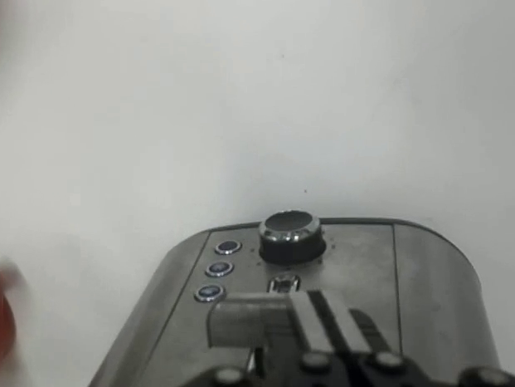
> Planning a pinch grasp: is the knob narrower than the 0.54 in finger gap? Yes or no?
No.
